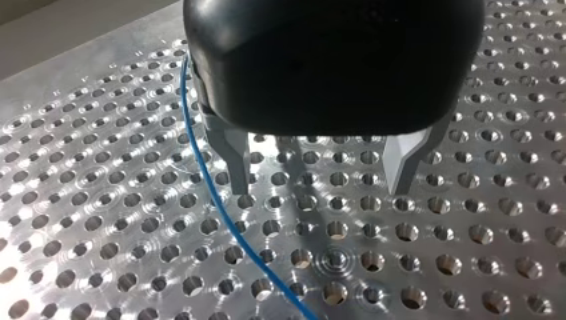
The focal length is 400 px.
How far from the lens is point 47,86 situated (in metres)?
0.276

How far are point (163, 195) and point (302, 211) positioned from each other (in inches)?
2.74

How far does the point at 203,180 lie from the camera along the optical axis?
0.202m

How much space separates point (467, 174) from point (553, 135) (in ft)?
0.164

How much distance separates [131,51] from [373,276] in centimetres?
23.7

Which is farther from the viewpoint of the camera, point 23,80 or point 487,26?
point 23,80

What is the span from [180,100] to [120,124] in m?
0.038

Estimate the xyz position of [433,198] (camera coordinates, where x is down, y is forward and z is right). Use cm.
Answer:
(1.1, 17.8, 6.4)

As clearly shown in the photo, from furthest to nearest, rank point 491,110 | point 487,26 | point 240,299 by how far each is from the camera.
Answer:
1. point 487,26
2. point 491,110
3. point 240,299

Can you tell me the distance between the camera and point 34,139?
24.0 centimetres

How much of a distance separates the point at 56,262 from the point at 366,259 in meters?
0.135

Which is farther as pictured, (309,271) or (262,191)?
(262,191)

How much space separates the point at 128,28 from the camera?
317 millimetres

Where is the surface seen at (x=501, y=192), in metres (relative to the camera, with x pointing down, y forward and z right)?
(0.009, 0.175, 0.092)

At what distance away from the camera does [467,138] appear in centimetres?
19.8

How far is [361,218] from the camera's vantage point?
17.5 cm

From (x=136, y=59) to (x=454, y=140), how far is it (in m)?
0.215

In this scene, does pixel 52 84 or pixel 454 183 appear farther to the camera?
pixel 52 84

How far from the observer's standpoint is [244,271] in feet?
0.544

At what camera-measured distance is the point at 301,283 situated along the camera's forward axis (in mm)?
159

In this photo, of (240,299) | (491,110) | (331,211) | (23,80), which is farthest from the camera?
(23,80)

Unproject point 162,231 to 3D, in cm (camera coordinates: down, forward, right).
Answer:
(2.7, 18.4, -5.7)

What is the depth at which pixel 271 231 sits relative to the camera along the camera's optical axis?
0.596 ft
